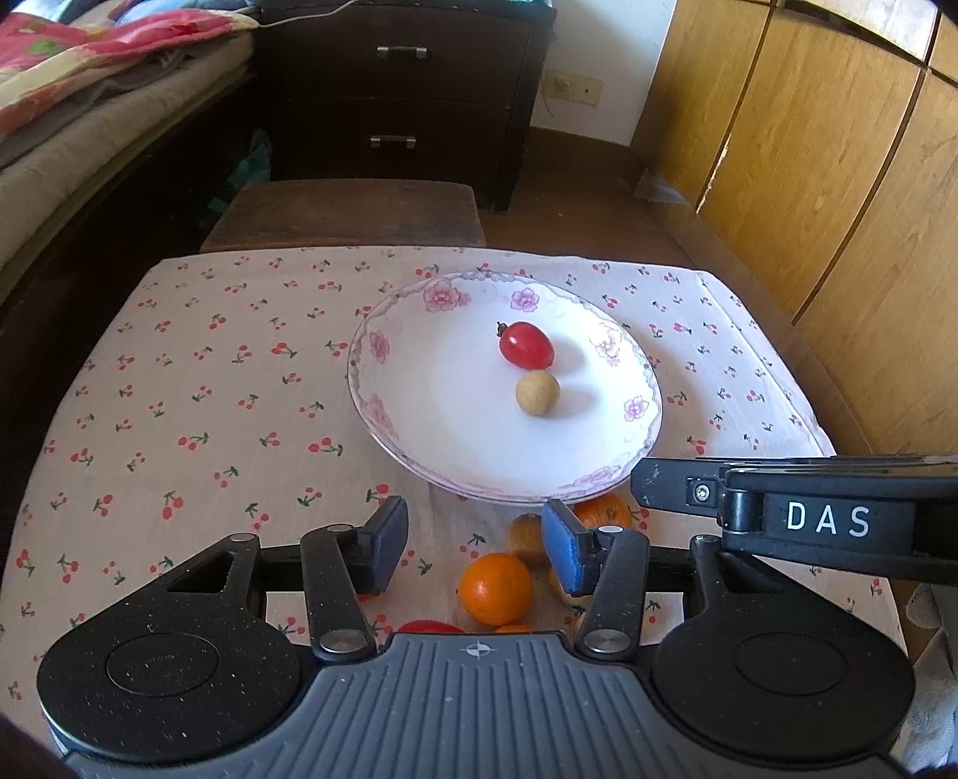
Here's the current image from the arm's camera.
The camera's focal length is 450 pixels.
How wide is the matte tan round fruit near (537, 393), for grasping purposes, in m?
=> 0.025 meters.
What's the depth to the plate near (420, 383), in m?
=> 0.268 meters.
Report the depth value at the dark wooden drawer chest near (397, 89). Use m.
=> 0.693 meters.
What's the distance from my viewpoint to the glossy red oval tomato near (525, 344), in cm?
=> 27.6 centimeters.
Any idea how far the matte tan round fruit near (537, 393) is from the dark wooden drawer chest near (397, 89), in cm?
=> 76.7 centimeters.
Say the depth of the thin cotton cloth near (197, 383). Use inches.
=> 9.7 inches.
